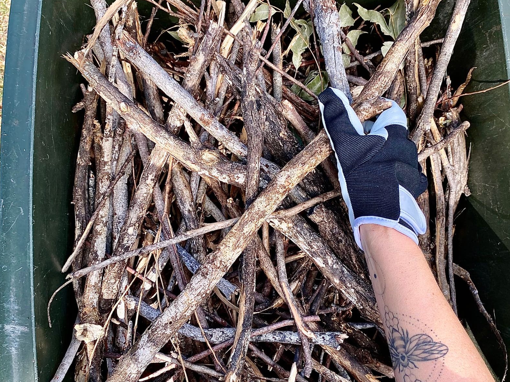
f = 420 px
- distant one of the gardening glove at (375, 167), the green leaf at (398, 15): green leaf
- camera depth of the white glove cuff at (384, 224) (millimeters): 412
